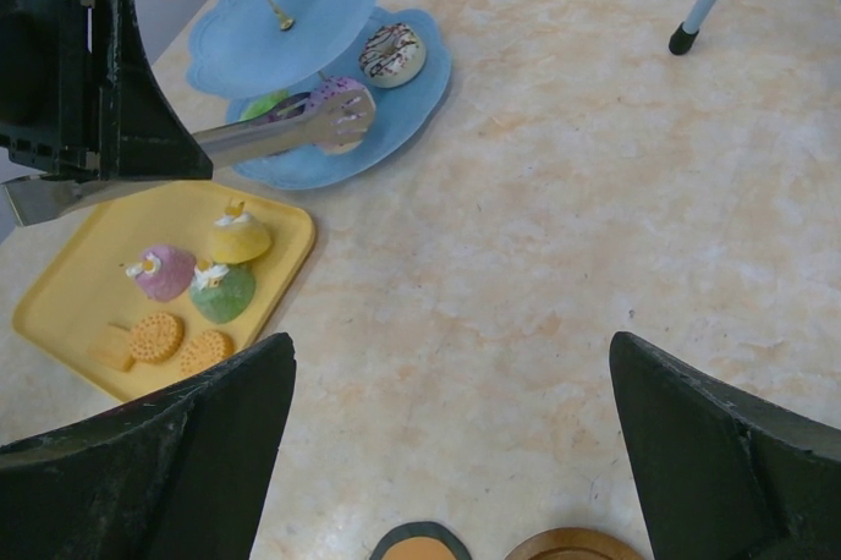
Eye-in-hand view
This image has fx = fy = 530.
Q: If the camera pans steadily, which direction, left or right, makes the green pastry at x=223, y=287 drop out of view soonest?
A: right
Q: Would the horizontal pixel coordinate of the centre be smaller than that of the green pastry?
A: no
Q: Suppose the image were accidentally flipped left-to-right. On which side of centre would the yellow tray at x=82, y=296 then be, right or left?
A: right
